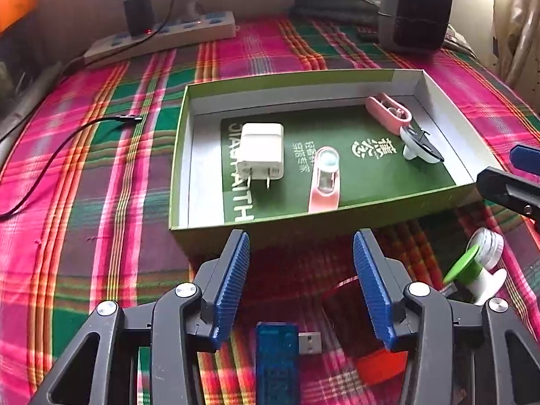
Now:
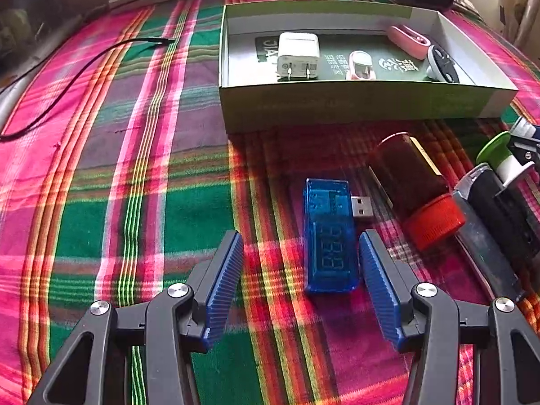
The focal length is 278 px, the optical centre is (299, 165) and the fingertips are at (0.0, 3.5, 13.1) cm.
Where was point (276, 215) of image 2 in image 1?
[234, 346]
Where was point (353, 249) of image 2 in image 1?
[297, 387]
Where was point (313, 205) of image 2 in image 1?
[263, 345]
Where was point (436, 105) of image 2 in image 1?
[407, 211]
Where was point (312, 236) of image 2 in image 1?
[261, 376]
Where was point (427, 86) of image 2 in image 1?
[394, 201]
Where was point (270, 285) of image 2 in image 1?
out of view
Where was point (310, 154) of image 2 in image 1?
[268, 281]
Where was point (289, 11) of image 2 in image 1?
[256, 88]
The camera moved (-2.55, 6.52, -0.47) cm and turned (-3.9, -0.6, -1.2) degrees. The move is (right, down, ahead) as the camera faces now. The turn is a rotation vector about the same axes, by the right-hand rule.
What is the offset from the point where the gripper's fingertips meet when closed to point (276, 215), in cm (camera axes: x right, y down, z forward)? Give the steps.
Match in image 1: (234, 346)
Lens distortion: too large to triangulate
Depth ≈ 13.8 cm
Right of the camera = (x − centre x) × depth ÷ focal length = (276 − 299) × 13.8 ÷ 278 = -1.1 cm
Down from the camera = (y − centre y) × depth ÷ focal length = (215 − 165) × 13.8 ÷ 278 = 2.5 cm
From the fingertips = (right, down, depth) − fingertips = (-1.1, 2.5, 13.8) − (0.0, 3.5, 13.1) = (-1.1, -1.0, 0.7) cm
Between the fingers? maybe
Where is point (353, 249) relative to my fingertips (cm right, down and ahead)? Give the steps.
Match in image 1: (297, 387)
Lens distortion: too large to triangulate
Depth ≈ 11.6 cm
Right of the camera ≈ 2.3 cm
Down from the camera ≈ 3.7 cm
From the fingertips = (right, down, depth) − fingertips = (2.3, 3.7, 11.6) − (0.0, 3.5, 13.1) = (2.3, 0.2, -1.5) cm
Between the fingers? maybe
